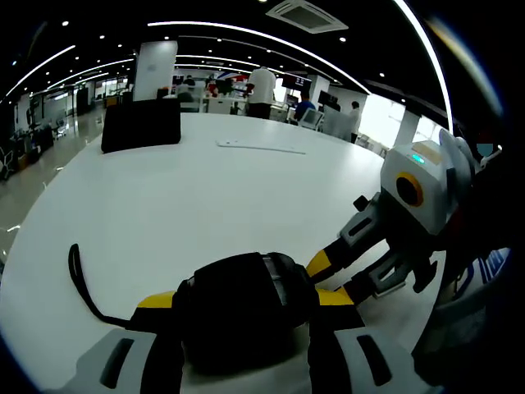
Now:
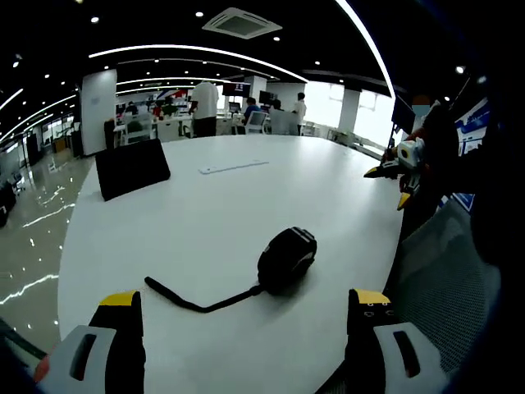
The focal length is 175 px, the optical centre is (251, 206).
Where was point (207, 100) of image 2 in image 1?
[265, 87]
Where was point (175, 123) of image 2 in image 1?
[228, 103]
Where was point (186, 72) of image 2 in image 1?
[249, 57]
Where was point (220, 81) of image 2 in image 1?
[282, 73]
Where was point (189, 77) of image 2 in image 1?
[253, 63]
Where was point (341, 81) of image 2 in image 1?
[403, 101]
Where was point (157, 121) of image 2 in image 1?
[209, 97]
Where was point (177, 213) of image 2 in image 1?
[157, 180]
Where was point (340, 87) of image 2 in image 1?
[401, 107]
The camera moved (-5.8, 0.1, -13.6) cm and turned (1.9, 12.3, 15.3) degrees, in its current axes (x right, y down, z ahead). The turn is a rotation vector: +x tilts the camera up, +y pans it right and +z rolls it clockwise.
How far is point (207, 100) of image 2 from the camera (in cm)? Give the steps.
Match in image 1: (265, 87)
Lens distortion: too large to triangulate
Depth ≈ 262.6 cm
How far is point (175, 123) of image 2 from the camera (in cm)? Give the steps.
Match in image 1: (228, 103)
Lens distortion: too large to triangulate
Depth ≈ 296.7 cm
